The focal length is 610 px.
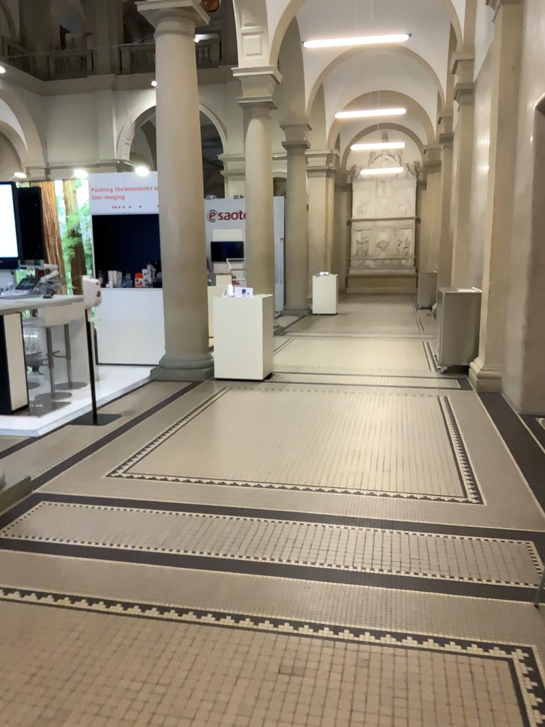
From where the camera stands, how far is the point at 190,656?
2.20 metres

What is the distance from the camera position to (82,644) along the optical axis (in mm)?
2270

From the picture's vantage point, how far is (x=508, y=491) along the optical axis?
368 cm

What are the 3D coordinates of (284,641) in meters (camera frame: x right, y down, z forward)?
(0.05, 1.07, 2.26)

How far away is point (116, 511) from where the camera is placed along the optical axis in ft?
11.3

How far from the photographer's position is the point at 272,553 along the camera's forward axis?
2.95 meters

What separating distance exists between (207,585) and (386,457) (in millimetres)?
2005

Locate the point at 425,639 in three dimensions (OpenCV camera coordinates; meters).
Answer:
(0.58, 1.06, 2.28)

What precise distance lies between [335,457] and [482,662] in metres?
2.28

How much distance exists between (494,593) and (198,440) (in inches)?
105

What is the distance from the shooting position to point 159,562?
9.43 ft

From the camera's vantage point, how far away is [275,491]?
12.3 feet

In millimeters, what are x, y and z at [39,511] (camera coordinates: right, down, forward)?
(-1313, 883, 3441)

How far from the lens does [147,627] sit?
7.77ft

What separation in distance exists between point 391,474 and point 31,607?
2351 mm

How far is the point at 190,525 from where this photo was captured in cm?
327
